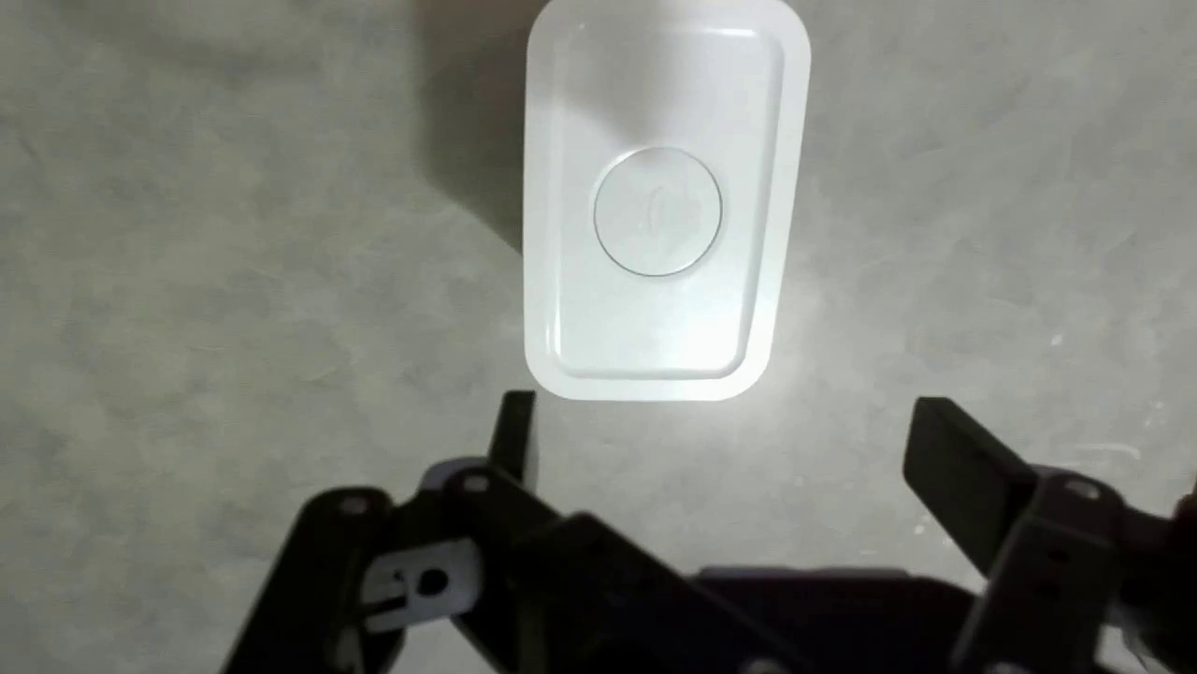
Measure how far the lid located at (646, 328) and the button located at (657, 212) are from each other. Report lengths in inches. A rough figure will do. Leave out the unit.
2
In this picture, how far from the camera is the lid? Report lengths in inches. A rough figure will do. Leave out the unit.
11
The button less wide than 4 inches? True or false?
true
